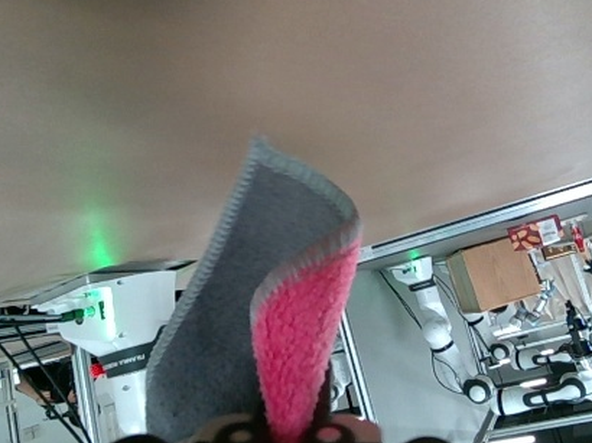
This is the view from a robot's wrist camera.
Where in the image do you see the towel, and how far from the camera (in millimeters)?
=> <257, 319>, 138 millimeters
